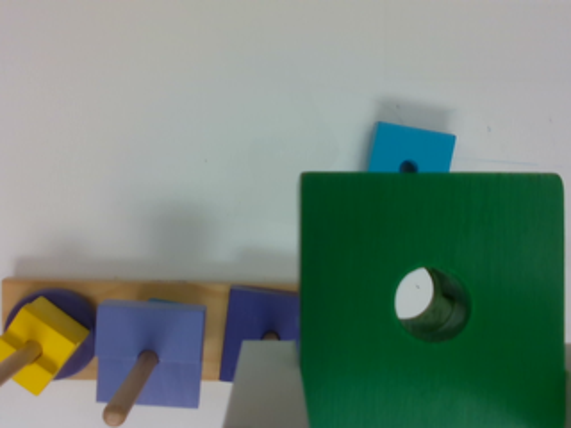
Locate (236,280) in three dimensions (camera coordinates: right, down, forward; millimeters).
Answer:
(-46, 61, 492)

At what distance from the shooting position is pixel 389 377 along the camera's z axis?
104 mm

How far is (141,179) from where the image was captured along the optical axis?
484mm

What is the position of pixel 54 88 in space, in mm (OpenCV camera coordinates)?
(-201, -108, 477)

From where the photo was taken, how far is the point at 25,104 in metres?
0.48

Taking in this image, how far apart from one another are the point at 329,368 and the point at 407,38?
0.43 metres

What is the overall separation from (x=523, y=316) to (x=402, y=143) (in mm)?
371

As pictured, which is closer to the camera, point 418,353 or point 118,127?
point 418,353

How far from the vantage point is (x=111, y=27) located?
0.47m

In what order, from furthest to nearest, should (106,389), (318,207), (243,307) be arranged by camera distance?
1. (243,307)
2. (106,389)
3. (318,207)

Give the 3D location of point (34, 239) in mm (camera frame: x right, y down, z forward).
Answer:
(-222, 24, 485)

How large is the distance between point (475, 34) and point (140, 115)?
30.2 cm

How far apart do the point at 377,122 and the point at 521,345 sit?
37.1 cm

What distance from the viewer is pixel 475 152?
491mm

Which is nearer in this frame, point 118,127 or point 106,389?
point 106,389

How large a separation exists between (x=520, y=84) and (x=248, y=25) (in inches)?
9.61

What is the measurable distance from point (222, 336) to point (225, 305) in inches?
1.04

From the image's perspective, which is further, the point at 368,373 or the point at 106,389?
the point at 106,389

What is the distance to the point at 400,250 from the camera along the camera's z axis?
103 millimetres

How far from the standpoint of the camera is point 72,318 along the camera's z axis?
1.468ft

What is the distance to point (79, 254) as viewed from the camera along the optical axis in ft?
1.59

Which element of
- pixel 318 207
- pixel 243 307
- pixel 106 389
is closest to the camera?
pixel 318 207

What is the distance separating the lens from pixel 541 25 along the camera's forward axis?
19.07 inches
